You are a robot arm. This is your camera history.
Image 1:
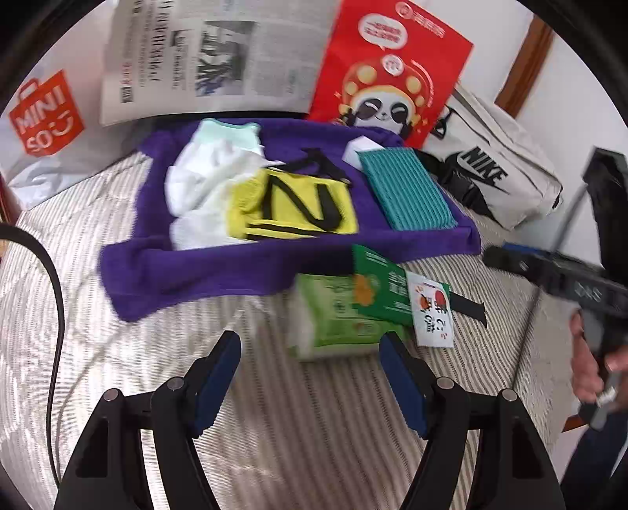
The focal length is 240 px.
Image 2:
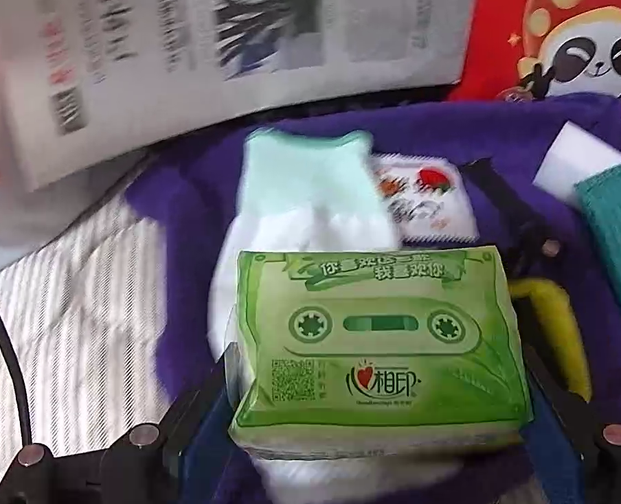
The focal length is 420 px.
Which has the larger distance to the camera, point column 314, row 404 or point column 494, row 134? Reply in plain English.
Point column 494, row 134 is further.
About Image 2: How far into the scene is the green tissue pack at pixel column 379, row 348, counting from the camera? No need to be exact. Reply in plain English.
The depth is 0.09 m.
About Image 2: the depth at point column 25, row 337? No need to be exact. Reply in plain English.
Point column 25, row 337 sits about 0.21 m away.
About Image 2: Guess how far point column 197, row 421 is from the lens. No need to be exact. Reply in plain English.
0.08 m or so.
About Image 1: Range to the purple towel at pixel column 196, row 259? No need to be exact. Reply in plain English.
The purple towel at pixel column 196, row 259 sits about 0.13 m away.
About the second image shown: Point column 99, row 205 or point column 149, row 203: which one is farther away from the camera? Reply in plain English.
Probably point column 99, row 205.
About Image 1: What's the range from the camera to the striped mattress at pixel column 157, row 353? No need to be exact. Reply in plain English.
0.13 m or so.
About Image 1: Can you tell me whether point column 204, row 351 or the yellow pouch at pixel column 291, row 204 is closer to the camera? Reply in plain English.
Point column 204, row 351 is closer to the camera.
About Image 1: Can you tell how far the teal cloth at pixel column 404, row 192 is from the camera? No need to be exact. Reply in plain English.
The teal cloth at pixel column 404, row 192 sits about 0.24 m away.
